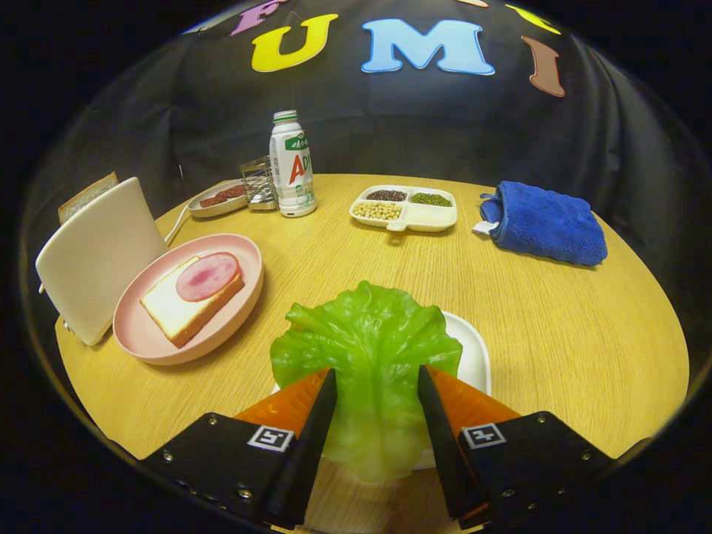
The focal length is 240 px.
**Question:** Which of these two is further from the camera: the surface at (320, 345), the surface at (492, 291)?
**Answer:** The surface at (492, 291) is the farther one.

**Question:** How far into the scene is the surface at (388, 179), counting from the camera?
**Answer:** Close to 0.544 m.

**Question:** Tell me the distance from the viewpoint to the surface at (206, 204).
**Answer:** Estimated at 0.496 m.

